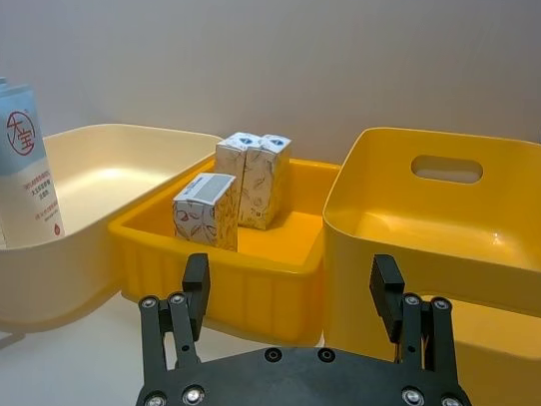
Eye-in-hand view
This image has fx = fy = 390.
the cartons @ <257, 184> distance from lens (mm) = 442
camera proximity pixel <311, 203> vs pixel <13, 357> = pixel <13, 357>
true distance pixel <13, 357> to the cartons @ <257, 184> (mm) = 268
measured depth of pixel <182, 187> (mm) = 413
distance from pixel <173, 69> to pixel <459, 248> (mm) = 443
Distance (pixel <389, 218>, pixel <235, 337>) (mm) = 272
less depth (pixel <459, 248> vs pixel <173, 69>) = pixel <459, 248>
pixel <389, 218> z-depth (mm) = 499
